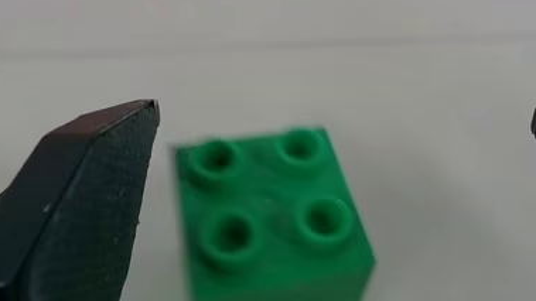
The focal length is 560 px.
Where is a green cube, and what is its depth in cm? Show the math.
Position in the image: (277, 249)
Endpoints: (187, 262), (365, 238)
Size in the image = sqrt((365 - 187)^2 + (262 - 238)^2) = 180 px
Actual size: about 3.2 cm
Depth = focal length * actual size / size in the image = 560 * 3.2 / 180 = 10.0 cm
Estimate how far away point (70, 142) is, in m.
0.074
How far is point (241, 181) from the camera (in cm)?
10.8
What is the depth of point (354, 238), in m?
0.101
